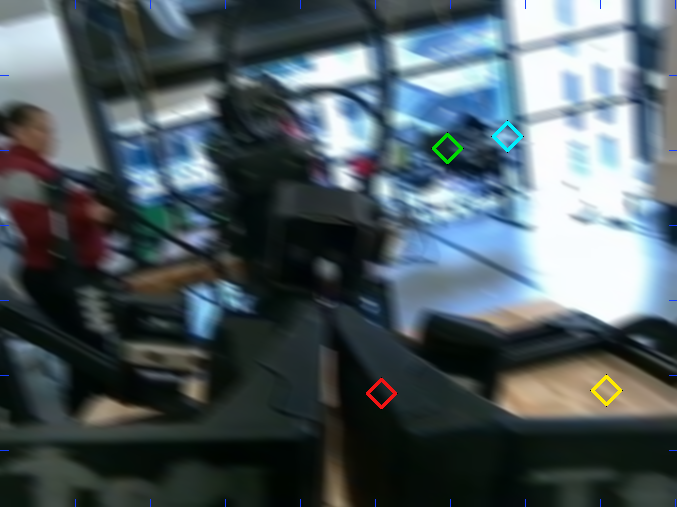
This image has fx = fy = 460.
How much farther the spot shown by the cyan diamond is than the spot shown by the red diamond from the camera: 4.55 m.
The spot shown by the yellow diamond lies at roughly 0.52 m from the camera.
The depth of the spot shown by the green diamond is 4.46 m.
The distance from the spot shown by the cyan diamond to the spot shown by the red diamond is 4.96 m.
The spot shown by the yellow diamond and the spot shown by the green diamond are 4.16 m apart.
